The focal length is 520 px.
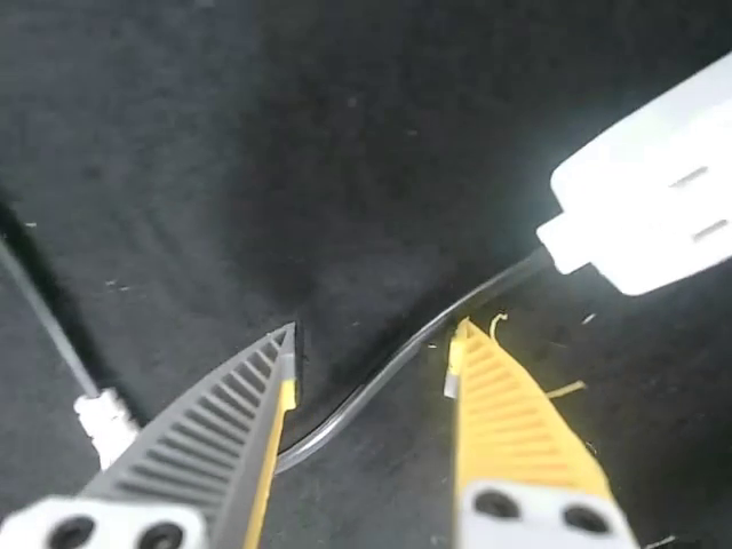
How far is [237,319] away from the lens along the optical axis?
131 millimetres

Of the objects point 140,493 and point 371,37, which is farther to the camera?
point 371,37

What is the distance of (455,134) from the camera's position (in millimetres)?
113

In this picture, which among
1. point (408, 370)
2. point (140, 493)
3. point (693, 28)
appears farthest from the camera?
point (408, 370)

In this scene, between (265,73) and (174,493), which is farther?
(265,73)

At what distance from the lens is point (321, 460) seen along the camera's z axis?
5.88 inches

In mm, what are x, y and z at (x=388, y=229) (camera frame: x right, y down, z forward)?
(8, -9, 122)

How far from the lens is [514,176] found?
0.383ft

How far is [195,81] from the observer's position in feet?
0.357

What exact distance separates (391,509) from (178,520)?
0.103 meters

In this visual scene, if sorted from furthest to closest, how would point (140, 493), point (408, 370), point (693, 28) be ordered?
point (408, 370)
point (693, 28)
point (140, 493)

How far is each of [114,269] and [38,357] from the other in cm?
3.5

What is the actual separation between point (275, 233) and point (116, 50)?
0.163 ft

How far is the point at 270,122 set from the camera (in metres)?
0.112

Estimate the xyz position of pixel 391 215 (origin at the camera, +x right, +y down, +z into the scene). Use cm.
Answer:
(0.9, -1.2, 12.0)

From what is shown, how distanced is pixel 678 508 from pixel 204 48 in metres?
0.181

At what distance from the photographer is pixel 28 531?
0.067 m

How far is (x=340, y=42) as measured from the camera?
106 mm

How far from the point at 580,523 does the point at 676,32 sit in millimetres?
95

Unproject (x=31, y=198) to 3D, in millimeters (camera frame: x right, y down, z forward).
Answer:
(-73, -15, 119)

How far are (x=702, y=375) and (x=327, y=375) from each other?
100 millimetres

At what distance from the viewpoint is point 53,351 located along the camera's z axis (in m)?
0.135
